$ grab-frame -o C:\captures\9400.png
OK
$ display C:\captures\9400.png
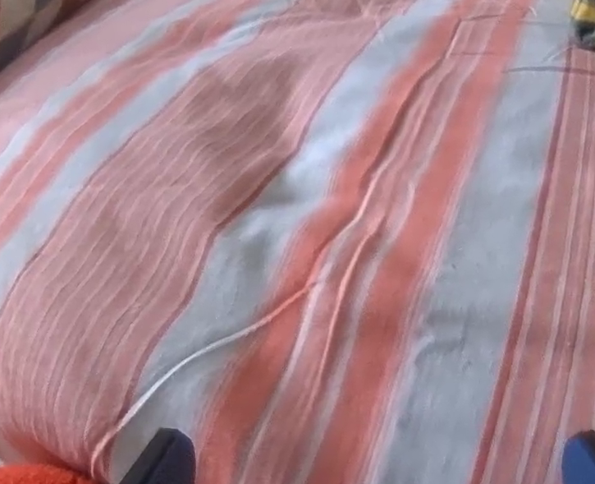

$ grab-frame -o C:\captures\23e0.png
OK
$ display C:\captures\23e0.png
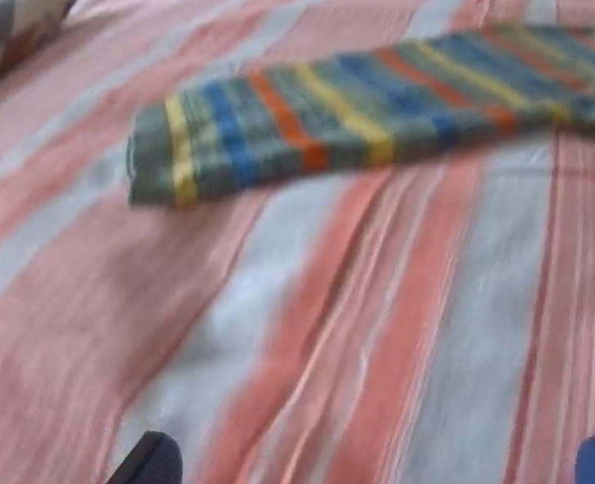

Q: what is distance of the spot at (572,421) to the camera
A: 11cm.
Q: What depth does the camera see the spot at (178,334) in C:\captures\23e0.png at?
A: 16cm.
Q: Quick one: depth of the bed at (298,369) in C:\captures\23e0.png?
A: 14cm.
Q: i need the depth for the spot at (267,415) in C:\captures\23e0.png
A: 13cm.
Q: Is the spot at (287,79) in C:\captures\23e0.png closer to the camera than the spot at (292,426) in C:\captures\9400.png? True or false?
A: False.
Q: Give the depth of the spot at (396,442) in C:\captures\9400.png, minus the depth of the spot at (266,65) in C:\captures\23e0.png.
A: -18cm.
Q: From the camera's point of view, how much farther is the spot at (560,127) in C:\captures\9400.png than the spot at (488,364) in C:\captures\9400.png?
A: 6cm.
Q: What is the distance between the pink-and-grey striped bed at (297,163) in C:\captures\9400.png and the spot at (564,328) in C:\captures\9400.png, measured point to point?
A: 12cm.
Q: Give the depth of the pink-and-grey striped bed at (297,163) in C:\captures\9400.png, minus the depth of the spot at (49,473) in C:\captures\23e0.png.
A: 7cm.
